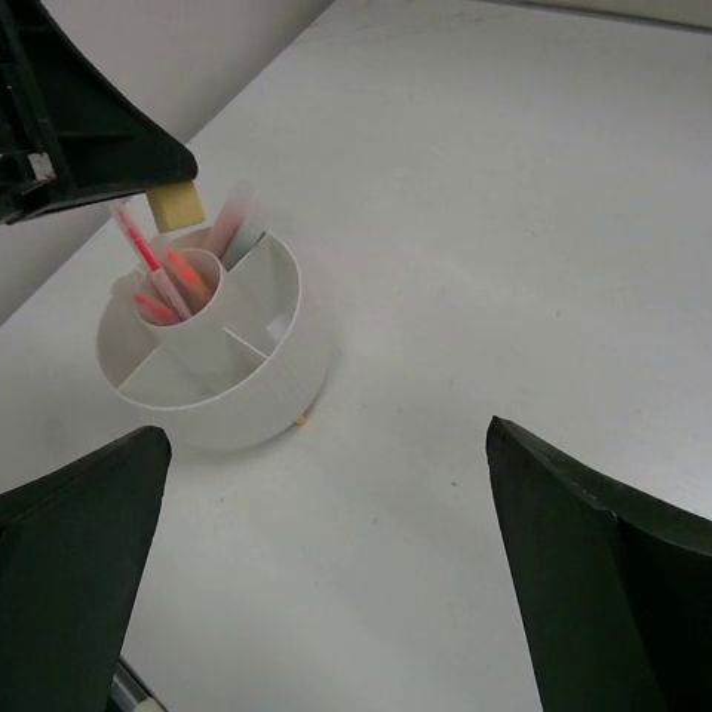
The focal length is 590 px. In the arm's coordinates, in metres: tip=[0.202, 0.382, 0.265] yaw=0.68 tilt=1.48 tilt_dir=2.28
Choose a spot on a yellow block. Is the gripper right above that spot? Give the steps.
Yellow block: at (174, 203)
Spot straight below the gripper: (448, 618)
Gap right in the picture ≈ -0.086 m
Gap up in the picture ≈ 0.149 m
Picture right, in the arm's axes = (cos(yaw), sin(yaw)) = (cos(0.68), sin(0.68)) = (0.778, 0.629)
Picture up, in the arm's axes = (-sin(yaw), cos(yaw)) = (-0.629, 0.778)
Move = gap right * picture right + gap up * picture up = -0.086 * (0.778, 0.629) + 0.149 * (-0.629, 0.778) = (-0.161, 0.062) m
Goal = tip + move = (0.202, 0.382) + (-0.161, 0.062) = (0.041, 0.444) m
Distance to move = sqrt((-0.161)^2 + 0.062^2) = 0.173 m
Lined up (within 0.02 m)? 0.173 >= 0.02, so no
